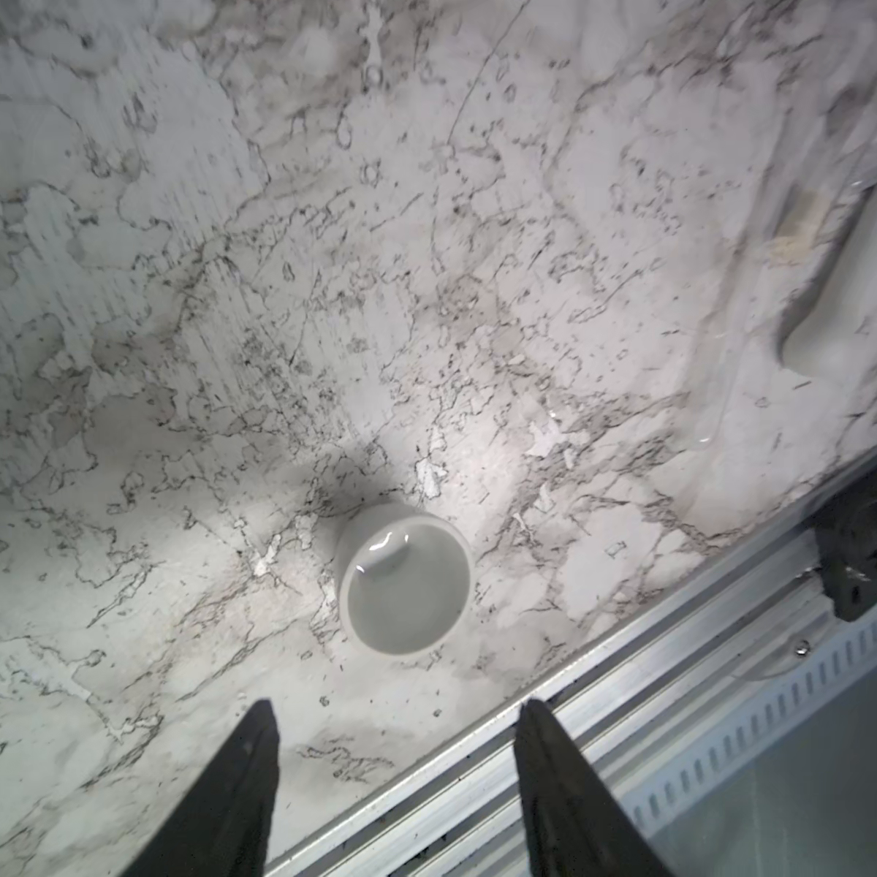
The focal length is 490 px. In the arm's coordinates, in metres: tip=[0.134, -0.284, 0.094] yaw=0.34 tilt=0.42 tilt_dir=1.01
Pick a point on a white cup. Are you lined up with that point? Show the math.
White cup: at (400, 552)
Going straight down, the gripper lands at: (307, 549)
Error right in the image ≈ 0.034 m
Error up in the image ≈ -0.003 m
Image right, in the arm's axes = (cos(yaw), sin(yaw)) = (cos(0.34), sin(0.34)) = (0.943, 0.333)
Image up, in the arm's axes = (-sin(yaw), cos(yaw)) = (-0.333, 0.943)
Move = error right × image right + error up × image up = 0.034 × (0.943, 0.333) + (-0.003) × (-0.333, 0.943) = (0.033, 0.008) m
New position = tip + move = (0.134, -0.284) + (0.033, 0.008) = (0.167, -0.276) m
Length of the move = √(0.033² + 0.008²) = 0.034 m
Lined up (within 0.02 m)? 0.034 ≥ 0.02, so no
